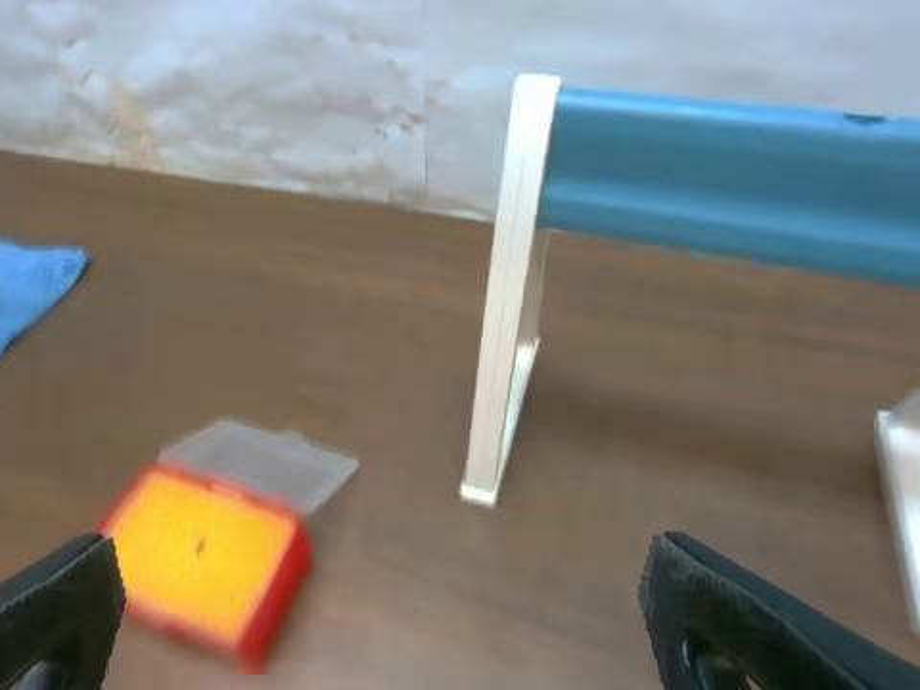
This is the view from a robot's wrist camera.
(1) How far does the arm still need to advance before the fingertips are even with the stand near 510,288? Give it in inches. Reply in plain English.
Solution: Looking down the gripper's axis, the fingertips are behind the stand near 510,288 by 10.0 in.
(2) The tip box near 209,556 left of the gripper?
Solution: yep
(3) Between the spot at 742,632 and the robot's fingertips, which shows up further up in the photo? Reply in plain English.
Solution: In the photo, the robot's fingertips appear further up.
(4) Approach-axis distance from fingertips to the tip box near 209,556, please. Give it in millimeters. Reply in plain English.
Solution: For the fingertips to be even with the tip box near 209,556, the arm must advance 200 mm.
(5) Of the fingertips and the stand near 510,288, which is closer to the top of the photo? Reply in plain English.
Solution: The stand near 510,288 is nearer the top of the photo than the fingertips.
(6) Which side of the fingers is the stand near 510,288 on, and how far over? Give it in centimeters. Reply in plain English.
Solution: The TCP must translate sideways to align with the stand near 510,288, by 6.8 cm to the right.
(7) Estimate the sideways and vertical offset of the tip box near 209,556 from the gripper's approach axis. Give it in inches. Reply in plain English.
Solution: To line the gripper up with the tip box near 209,556 in its own frame, it should move 4.2 in to the left and 8.6 in down.
